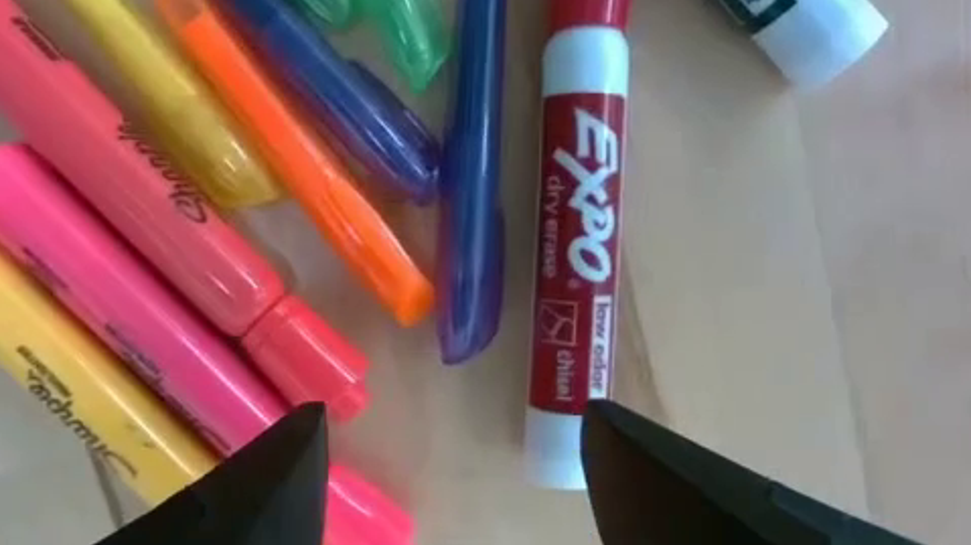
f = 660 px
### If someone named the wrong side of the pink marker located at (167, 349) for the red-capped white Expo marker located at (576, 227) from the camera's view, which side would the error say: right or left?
Left.

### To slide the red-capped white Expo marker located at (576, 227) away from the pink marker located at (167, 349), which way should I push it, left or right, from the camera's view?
Right.

